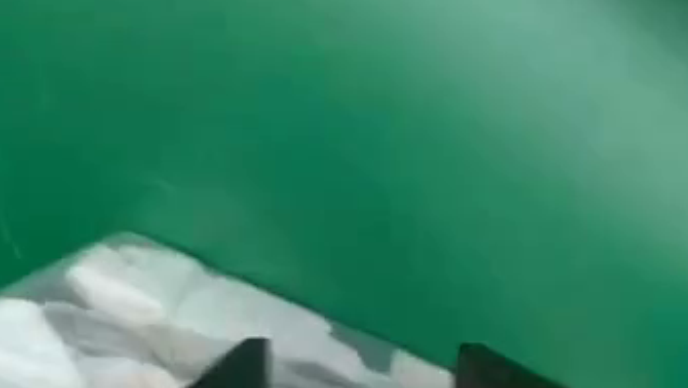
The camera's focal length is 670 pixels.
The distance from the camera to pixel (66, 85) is 23.8 cm.
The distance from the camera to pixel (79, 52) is 23.5 cm.
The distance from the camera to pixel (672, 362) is 24.7 cm.
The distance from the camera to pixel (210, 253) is 24.8 cm.
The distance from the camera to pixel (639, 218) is 23.7 cm.
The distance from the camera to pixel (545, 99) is 23.0 cm.
